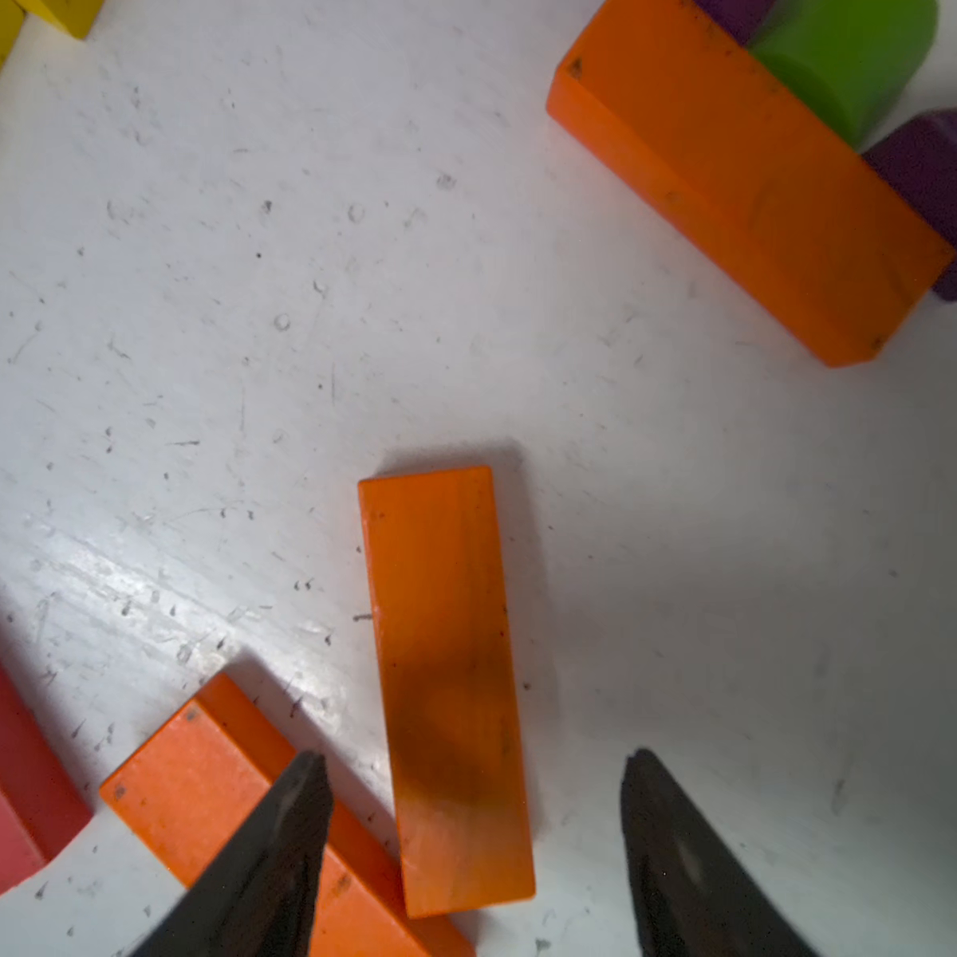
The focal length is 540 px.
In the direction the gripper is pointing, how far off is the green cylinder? 7.3 centimetres.
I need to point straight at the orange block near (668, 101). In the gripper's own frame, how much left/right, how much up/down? 3.9 centimetres to the right, 10.3 centimetres up.
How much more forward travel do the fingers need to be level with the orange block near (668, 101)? 6.8 centimetres.
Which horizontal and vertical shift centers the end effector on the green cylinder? 7.5 centimetres to the right, 11.1 centimetres up.
